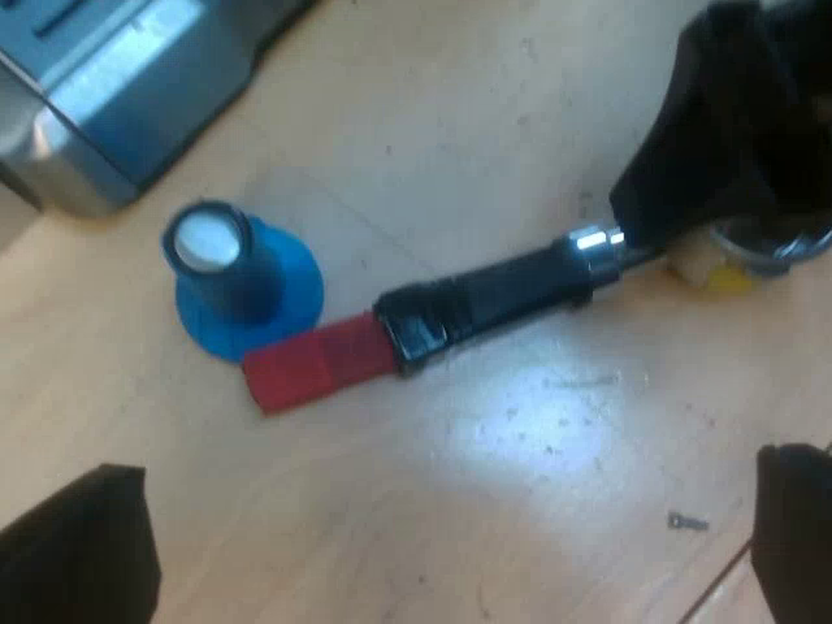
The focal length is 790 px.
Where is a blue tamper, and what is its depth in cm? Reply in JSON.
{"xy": [250, 282], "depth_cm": 23.0}
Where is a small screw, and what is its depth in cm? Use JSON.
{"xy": [677, 520], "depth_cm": 27.0}
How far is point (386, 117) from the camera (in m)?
0.299
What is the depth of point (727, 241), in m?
0.245
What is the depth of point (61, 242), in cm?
28.7
